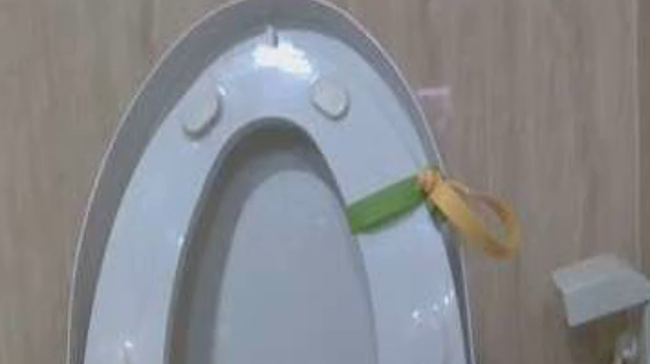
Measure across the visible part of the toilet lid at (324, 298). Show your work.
True size: about 37.1 cm
Opposite edges: (71, 322), (463, 286)
Size in pixels = sqrt((463 - 71)^2 + (322 - 286)^2) = 394 px
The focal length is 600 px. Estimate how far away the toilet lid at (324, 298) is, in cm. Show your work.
Distance from the camera = focal length * true size / size in pixels = 600 * 37.1 / 394 = 56.5 cm
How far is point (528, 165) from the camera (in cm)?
90.1
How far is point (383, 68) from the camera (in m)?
0.596
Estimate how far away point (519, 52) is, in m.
0.879
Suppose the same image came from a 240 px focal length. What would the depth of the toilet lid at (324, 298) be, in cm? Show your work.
Distance from the camera = focal length * true size / size in pixels = 240 * 37.1 / 394 = 22.6 cm
